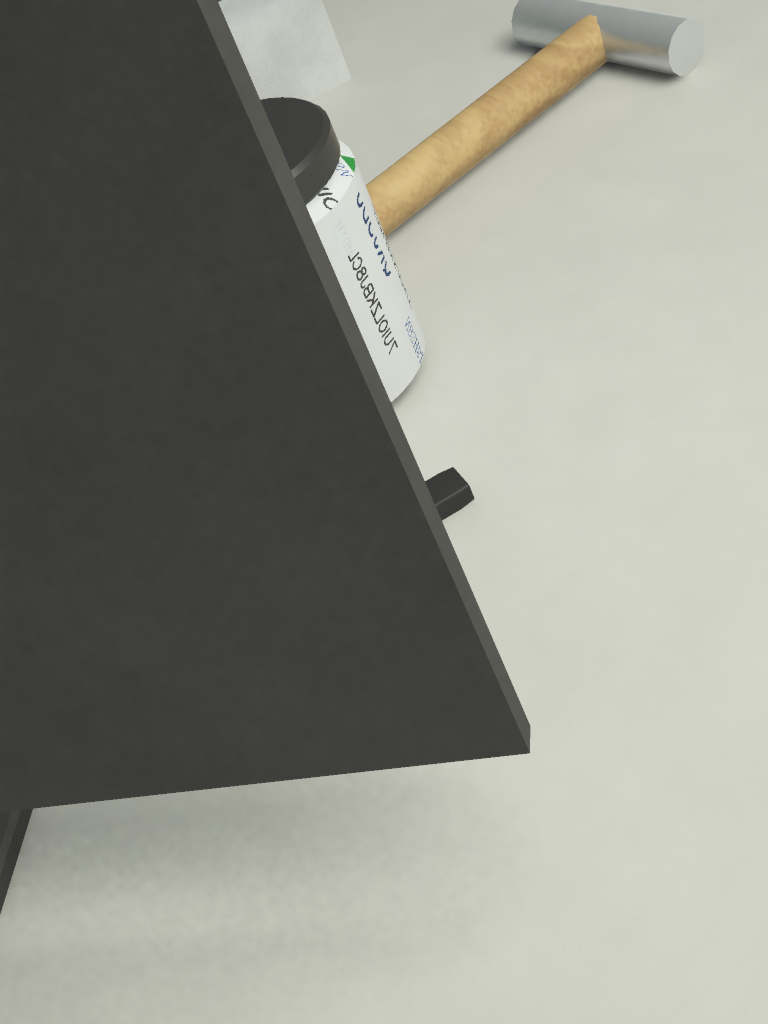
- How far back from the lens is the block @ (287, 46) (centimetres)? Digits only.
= 74.4
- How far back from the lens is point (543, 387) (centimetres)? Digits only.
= 52.5
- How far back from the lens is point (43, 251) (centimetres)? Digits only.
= 22.6
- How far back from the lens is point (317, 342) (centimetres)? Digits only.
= 23.5
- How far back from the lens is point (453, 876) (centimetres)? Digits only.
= 38.7
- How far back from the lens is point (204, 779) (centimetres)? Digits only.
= 34.2
